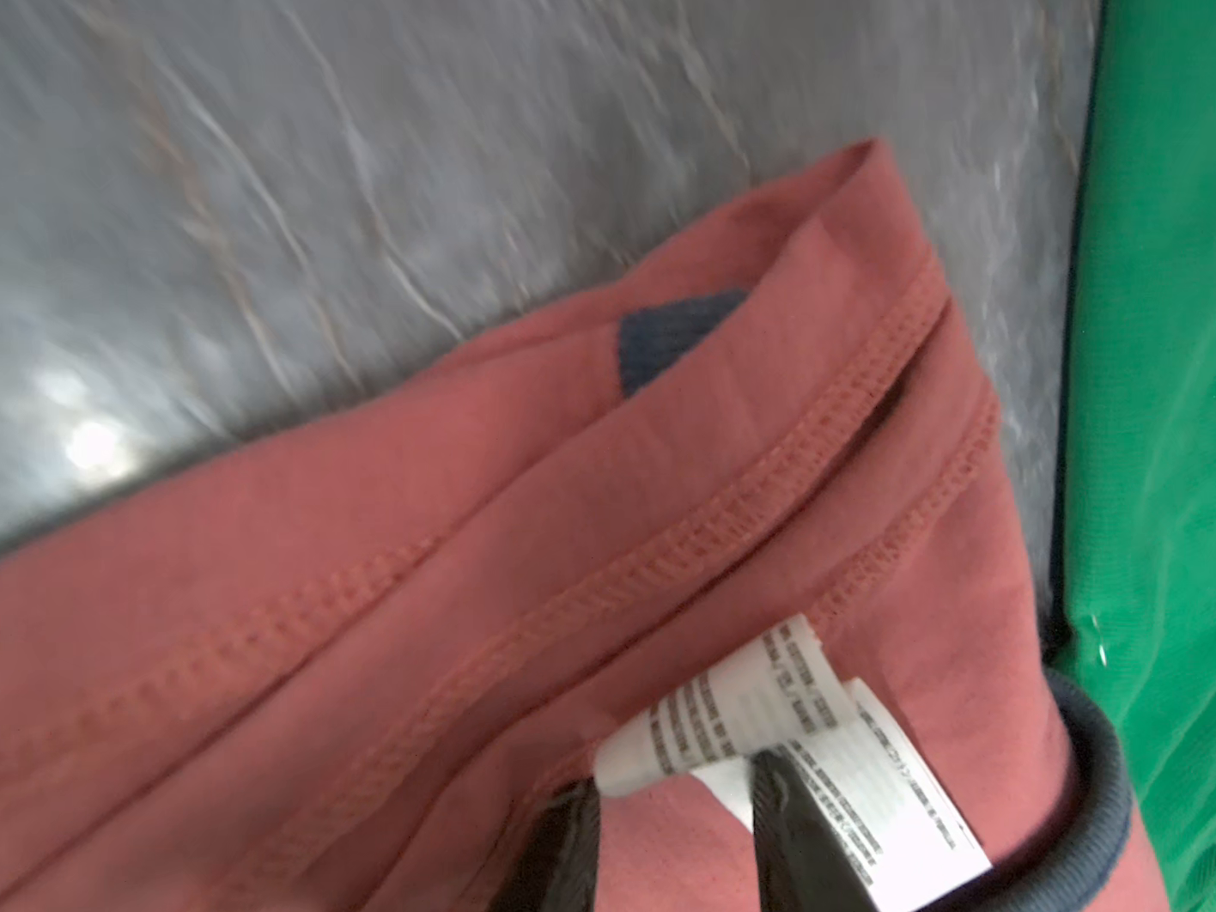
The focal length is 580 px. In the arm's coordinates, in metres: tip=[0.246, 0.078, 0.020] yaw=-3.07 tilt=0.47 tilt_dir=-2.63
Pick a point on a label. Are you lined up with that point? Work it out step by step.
Label: at (789, 728)
Where the gripper would land: (659, 780)
Offset right in the image ≈ 0.012 m
Offset up in the image ≈ 0.020 m
Image right, in the arm's axes = (cos(yaw), sin(yaw)) = (cos(-3.07), sin(-3.07)) = (-0.997, -0.072)
Image up, in the arm's axes = (-sin(yaw), cos(yaw)) = (0.072, -0.997)
Move = offset right * image right + offset up * image up = 0.012 * (-0.997, -0.072) + 0.020 * (0.072, -0.997) = (-0.011, -0.021) m
Target = tip + move = (0.246, 0.078) + (-0.011, -0.021) = (0.235, 0.057) m
Length of the move = sqrt((-0.011)^2 + (-0.021)^2) = 0.024 m
Lined up (within 0.02 m)? 0.024 >= 0.02, so no
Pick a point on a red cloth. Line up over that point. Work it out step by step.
Red cloth: at (300, 608)
Where the gripper would land: (659, 780)
Offset right in the image ≈ -0.047 m
Offset up in the image ≈ 0.042 m
Image right, in the arm's axes = (cos(yaw), sin(yaw)) = (cos(-3.07), sin(-3.07)) = (-0.997, -0.072)
Image up, in the arm's axes = (-sin(yaw), cos(yaw)) = (0.072, -0.997)
Move = offset right * image right + offset up * image up = -0.047 * (-0.997, -0.072) + 0.042 * (0.072, -0.997) = (0.050, -0.038) m
Target = tip + move = (0.246, 0.078) + (0.050, -0.038) = (0.296, 0.040) m
Length of the move = sqrt(0.050^2 + (-0.038)^2) = 0.063 m
Lined up to begin with (within 0.02 m)? 0.063 >= 0.02, so no
